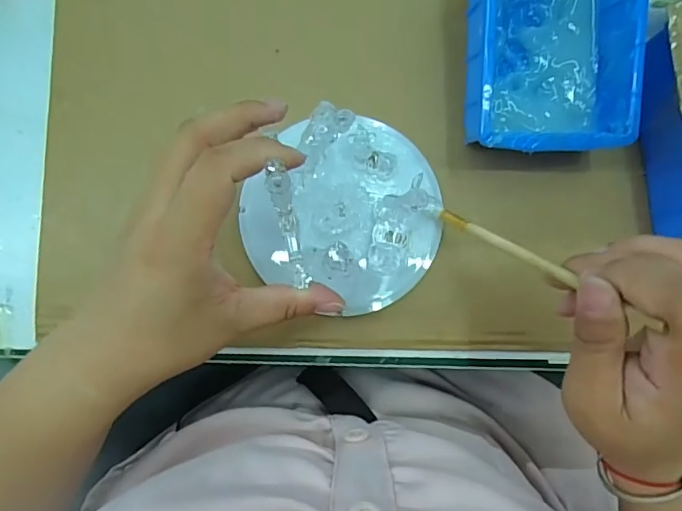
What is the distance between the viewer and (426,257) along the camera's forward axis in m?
0.322

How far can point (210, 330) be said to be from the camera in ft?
0.744

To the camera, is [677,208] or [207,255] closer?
[207,255]

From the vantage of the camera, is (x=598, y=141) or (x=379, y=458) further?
(x=598, y=141)

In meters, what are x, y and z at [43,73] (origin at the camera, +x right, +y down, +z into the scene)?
(-0.199, -0.121, 0.332)

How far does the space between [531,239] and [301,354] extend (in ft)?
0.573

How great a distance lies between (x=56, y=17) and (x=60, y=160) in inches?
3.77

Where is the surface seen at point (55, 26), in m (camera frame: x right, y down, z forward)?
(-0.192, -0.154, 0.334)

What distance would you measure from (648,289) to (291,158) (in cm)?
15.0

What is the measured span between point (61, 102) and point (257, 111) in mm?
193

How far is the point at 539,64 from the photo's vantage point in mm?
321

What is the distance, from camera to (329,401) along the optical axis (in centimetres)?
34.8

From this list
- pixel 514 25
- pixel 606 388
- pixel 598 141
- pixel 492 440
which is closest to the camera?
pixel 606 388

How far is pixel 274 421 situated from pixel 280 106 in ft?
0.607

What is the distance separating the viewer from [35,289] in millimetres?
324

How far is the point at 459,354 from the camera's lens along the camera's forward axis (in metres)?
0.332

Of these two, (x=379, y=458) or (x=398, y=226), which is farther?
(x=398, y=226)

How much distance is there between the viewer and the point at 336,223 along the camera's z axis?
308 millimetres

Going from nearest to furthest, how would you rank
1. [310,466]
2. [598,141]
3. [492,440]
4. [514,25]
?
[310,466] < [598,141] < [514,25] < [492,440]

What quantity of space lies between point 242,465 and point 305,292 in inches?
3.34

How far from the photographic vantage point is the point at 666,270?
0.178 m

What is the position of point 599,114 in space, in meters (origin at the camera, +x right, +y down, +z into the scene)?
(0.166, -0.091, 0.317)

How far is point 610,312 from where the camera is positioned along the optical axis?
19.3cm
